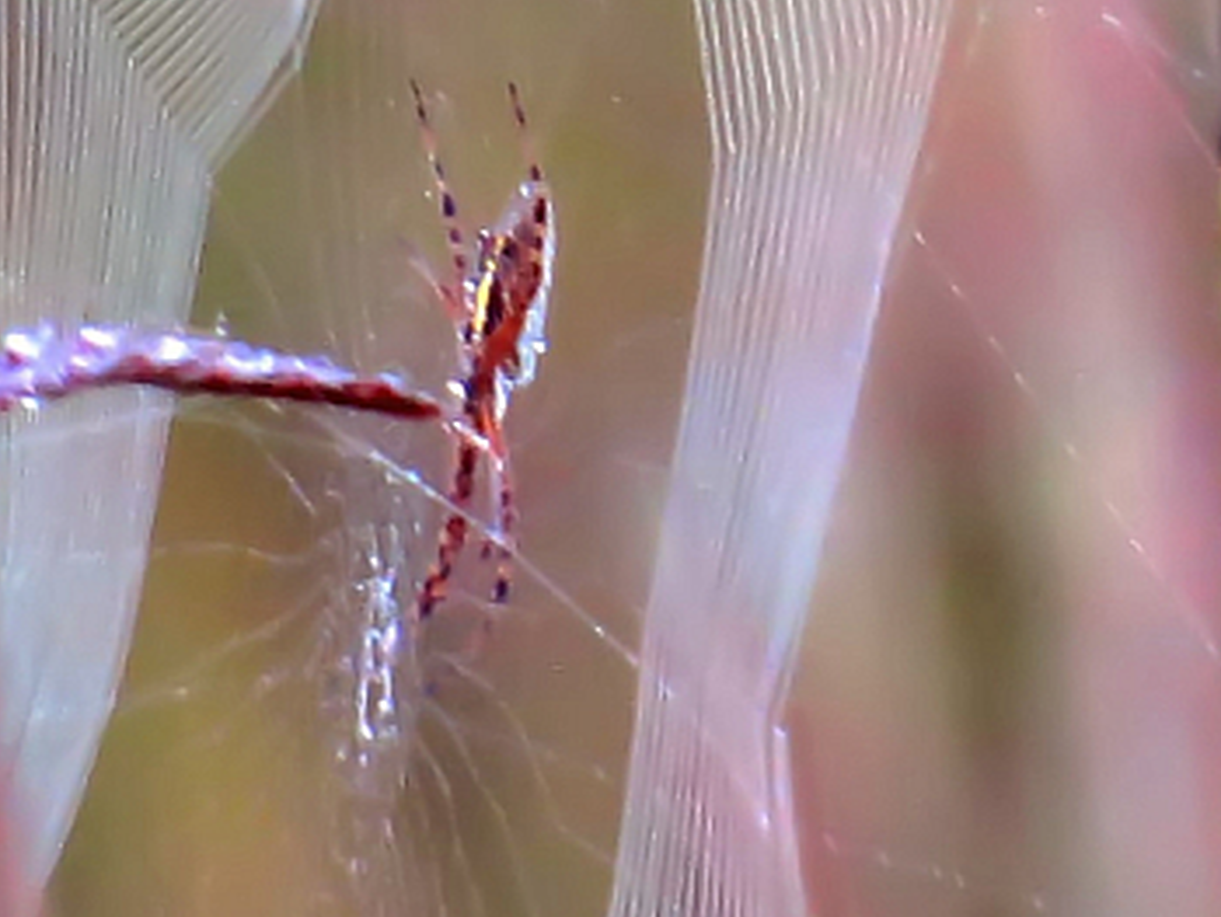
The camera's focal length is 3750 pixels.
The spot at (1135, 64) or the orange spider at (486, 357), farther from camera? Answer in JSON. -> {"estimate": "orange spider at (486, 357)"}
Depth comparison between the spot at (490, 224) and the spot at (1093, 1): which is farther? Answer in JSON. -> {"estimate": "spot at (490, 224)"}
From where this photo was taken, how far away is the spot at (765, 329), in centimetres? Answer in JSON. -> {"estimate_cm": 25.8}
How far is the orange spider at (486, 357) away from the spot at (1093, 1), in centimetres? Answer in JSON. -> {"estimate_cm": 5.8}
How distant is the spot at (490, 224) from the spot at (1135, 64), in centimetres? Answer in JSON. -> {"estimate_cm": 5.4}
